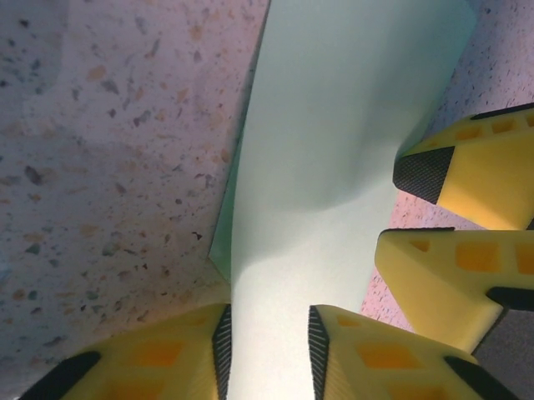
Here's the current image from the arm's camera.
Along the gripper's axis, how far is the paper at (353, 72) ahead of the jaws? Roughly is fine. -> Projected onto the approach axis, the distance from the fingertips to the paper at (353, 72) comes to 4 cm.
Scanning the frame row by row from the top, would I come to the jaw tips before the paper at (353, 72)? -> No.
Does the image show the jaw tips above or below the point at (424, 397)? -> In the image, the jaw tips are above the point at (424, 397).
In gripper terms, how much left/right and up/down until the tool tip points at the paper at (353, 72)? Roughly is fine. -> To line the gripper up with the paper at (353, 72), it should move 3 cm to the right and 6 cm up.
